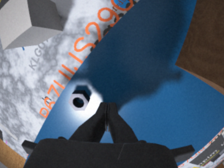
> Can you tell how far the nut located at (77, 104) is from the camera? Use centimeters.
9.7 centimeters.
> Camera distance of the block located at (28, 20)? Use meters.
0.041 meters.
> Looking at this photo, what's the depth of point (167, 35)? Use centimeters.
7.9 centimeters.
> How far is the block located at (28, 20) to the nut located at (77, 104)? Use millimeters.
77 millimeters.
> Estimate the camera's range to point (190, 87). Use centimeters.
9.5 centimeters.
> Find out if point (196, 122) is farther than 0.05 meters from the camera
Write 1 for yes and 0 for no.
1
